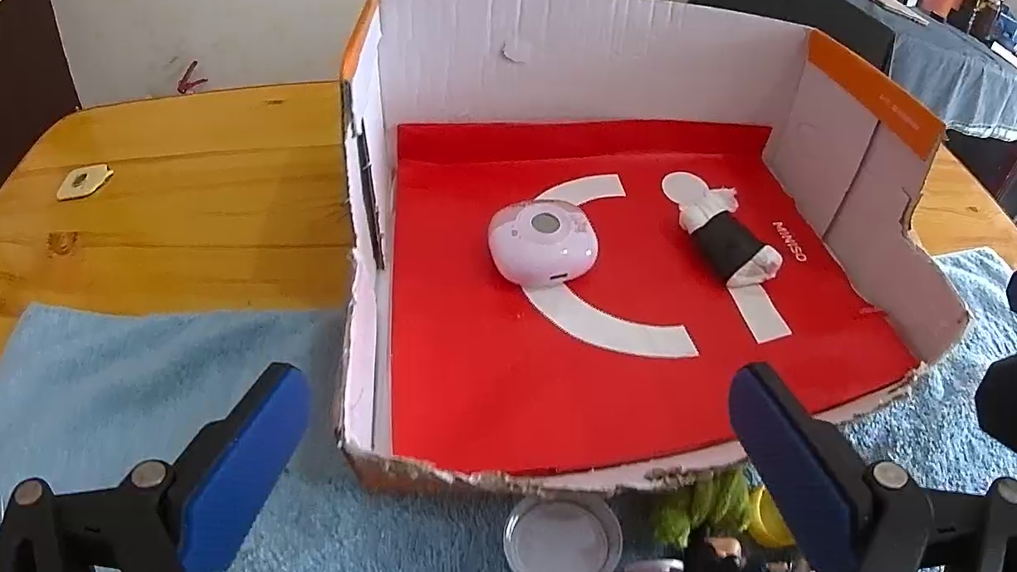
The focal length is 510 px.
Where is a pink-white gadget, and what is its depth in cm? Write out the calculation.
Position in the image: (542, 242)
Endpoints: (491, 254), (593, 231)
Apparent size = √((593 - 491)² + (254 - 231)²) = 105 px
Actual size ≈ 5.0 cm
Depth = focal length × actual size / apparent size = 510 × 5.0 / 105 = 24.3 cm
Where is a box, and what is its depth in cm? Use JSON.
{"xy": [851, 149], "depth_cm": 26.1}
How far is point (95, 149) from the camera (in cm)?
32.0
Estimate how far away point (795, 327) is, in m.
0.228
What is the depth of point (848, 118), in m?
0.261
